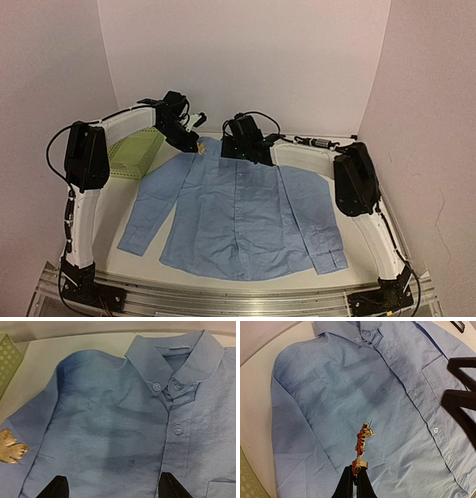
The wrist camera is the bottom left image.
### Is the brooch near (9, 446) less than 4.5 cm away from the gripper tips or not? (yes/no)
No

